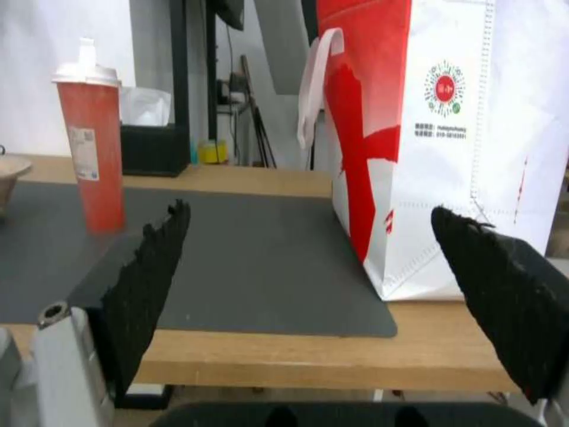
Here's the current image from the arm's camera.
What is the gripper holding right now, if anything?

Nothing; it is empty

Let me know the depth of the takeout bag near x=439, y=143. (in mm) Reply in plain English.

Roughly 319mm from the viewpoint.

From this vantage point, how far off is the red drink cup near x=89, y=136? (in mm) Reply in plain English.

The camera is 413mm from the red drink cup near x=89, y=136.

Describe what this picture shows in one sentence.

A robot gripper with black fingers faces a wooden table with a dark grey mat, a tall drink cup with a white lid, and a large red and white bag.

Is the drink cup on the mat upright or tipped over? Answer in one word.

Upright

